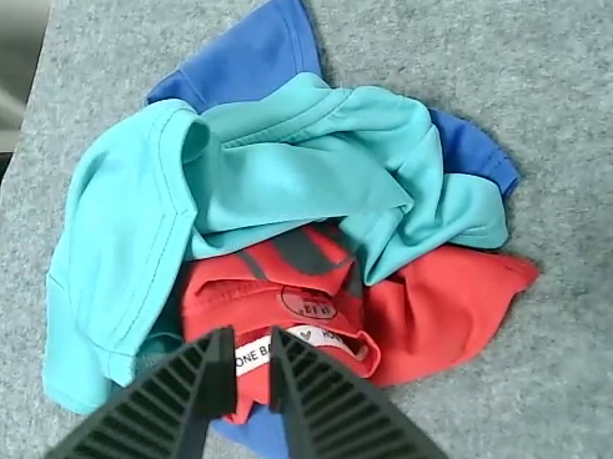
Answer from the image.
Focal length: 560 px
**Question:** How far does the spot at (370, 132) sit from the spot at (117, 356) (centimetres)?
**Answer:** 16.6

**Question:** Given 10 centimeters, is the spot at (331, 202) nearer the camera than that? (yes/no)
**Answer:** no

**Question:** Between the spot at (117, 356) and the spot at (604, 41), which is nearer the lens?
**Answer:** spot at (117, 356)

